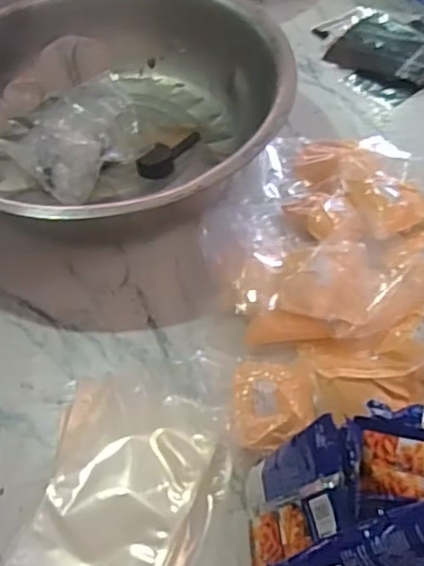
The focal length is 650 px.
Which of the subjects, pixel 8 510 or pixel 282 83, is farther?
pixel 282 83

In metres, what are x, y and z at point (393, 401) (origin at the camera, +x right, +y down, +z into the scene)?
(0.201, 0.130, 0.734)

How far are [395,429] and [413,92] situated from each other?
0.765 metres

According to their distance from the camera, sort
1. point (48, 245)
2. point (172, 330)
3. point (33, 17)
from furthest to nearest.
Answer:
point (33, 17) → point (48, 245) → point (172, 330)

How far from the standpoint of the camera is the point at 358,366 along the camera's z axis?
0.779 m

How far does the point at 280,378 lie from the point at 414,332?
0.173m

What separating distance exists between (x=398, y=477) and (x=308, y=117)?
0.737 m

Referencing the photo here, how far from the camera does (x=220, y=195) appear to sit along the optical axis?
105.6 cm

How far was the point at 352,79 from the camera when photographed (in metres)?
1.265

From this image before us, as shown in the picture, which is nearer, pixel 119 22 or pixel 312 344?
pixel 312 344

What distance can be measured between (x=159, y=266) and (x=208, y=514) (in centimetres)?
39.0

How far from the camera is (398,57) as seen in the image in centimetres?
128.0

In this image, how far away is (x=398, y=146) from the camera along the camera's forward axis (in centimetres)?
113.0

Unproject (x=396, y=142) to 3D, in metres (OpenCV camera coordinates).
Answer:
(0.325, -0.249, 1.147)

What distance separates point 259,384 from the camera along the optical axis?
2.602ft

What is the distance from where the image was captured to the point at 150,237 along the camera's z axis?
3.431 feet

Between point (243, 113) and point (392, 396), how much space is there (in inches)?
24.98

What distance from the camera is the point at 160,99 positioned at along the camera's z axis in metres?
1.241

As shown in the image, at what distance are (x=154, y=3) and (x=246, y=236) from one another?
20.82 inches

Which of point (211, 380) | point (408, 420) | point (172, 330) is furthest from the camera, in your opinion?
point (172, 330)

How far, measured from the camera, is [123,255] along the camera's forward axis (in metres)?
1.022

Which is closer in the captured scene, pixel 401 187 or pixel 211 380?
pixel 211 380

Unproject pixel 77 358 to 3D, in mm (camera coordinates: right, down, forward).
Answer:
(-184, 102, 883)
